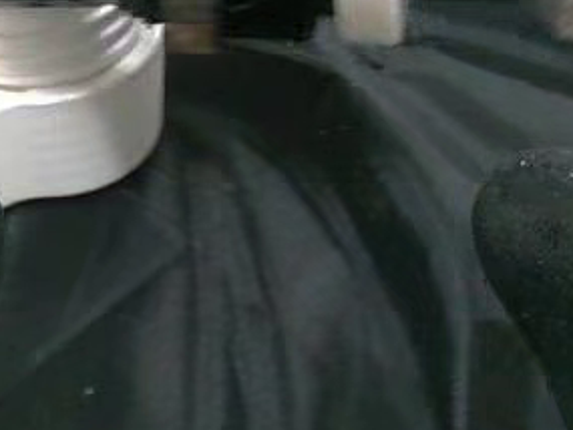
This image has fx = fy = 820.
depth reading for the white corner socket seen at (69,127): 7.3 inches
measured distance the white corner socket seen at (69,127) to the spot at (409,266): 3.4 inches
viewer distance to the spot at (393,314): 7.6 inches
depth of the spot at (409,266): 7.9 inches
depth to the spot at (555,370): 3.5 inches
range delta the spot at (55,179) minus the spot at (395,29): 2.7 inches
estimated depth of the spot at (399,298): 7.7 inches
